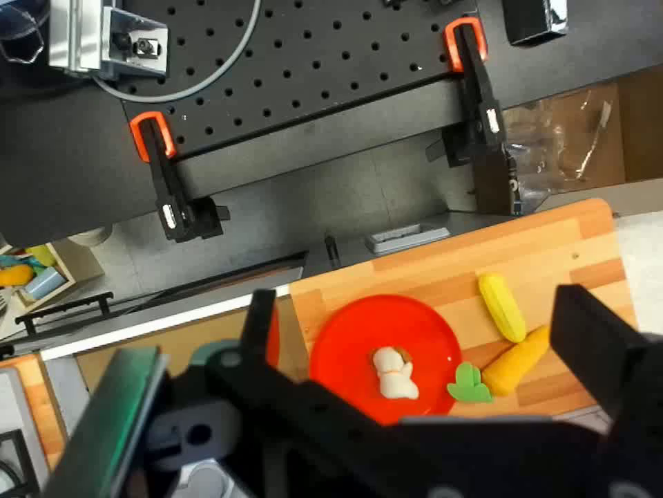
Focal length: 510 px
(1) Need depth of pixel (654, 39) from the camera. [millimetres] No need to be exact. Return JSON.
Solution: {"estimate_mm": 445}
(2) Which object has the greater depth, pixel (392, 322) or pixel (54, 294)? Return JSON.
Solution: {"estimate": "pixel (54, 294)"}
(3) Estimate how far from the lens pixel (205, 161) is. [millimetres] No need to be exact. Return JSON.
Solution: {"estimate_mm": 480}
(4) Is pixel (623, 427) or is pixel (0, 467) the farther one from the camera? Return JSON.
Solution: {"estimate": "pixel (0, 467)"}
(5) From the camera, how far is pixel (446, 286)? [millimetres] No need to be exact. Return JSON.
Solution: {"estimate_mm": 622}
